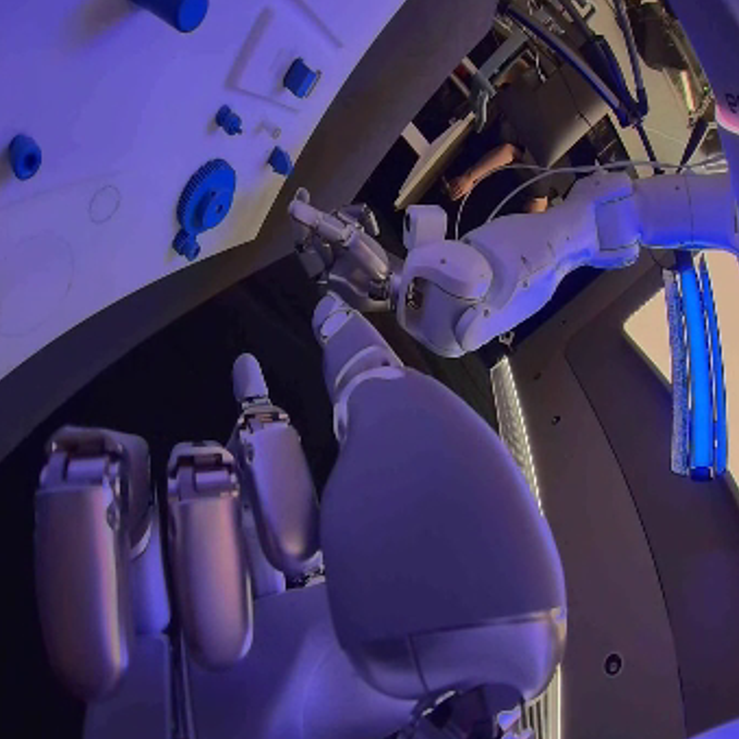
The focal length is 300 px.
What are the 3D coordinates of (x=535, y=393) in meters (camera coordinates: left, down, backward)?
(-1.340, 0.124, -2.186)

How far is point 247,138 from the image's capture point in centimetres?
22.2

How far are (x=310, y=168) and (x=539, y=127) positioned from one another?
4.875 feet

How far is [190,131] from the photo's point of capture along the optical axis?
0.159 meters

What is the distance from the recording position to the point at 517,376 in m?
2.487

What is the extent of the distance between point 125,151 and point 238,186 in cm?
15.4

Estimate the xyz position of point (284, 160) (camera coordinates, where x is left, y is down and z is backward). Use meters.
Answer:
(0.083, -0.179, -0.276)

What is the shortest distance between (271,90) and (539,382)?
2511mm

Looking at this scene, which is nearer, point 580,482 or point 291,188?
point 291,188

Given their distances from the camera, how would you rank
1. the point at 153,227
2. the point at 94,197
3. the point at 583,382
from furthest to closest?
the point at 583,382 → the point at 153,227 → the point at 94,197

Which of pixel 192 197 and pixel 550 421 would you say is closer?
pixel 192 197

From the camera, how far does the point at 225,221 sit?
28.8cm

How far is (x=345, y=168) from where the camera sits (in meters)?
0.513

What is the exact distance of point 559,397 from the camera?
195.1 cm

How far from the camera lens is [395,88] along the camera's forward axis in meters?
0.403

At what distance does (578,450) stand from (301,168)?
192.9 centimetres

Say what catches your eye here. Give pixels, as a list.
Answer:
- board [77,195]

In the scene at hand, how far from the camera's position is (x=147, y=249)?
0.641 feet
